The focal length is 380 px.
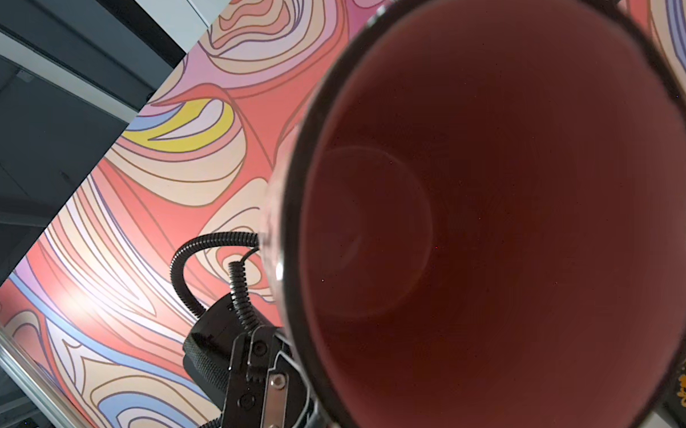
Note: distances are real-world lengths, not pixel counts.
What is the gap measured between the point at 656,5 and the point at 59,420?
1.146 metres

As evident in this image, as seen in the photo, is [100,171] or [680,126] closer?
[680,126]

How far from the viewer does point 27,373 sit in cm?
76.1

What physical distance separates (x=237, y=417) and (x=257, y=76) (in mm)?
682

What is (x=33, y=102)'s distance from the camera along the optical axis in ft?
8.297

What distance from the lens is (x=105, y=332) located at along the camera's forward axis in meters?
0.775

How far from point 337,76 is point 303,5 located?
0.814 meters

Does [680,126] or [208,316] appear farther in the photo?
[208,316]

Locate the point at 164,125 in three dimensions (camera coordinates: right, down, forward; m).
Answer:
(-0.355, -0.161, 0.796)

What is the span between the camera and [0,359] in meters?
0.771

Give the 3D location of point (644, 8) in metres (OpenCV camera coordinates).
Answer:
(0.363, -0.228, 0.465)

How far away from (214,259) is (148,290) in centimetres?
14.8

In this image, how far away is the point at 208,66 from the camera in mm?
797

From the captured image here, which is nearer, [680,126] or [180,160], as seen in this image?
[680,126]

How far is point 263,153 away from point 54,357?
575 mm

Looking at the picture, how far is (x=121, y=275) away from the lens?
30.78 inches

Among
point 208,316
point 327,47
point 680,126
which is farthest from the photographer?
point 327,47

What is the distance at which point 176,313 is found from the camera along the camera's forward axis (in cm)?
76.3

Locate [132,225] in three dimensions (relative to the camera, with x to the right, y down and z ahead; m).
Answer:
(-0.419, 0.026, 0.787)

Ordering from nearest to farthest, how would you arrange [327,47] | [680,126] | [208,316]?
[680,126] < [208,316] < [327,47]

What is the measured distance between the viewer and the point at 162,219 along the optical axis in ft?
2.566

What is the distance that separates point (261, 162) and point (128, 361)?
1.496 ft

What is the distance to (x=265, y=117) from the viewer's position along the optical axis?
0.777 metres
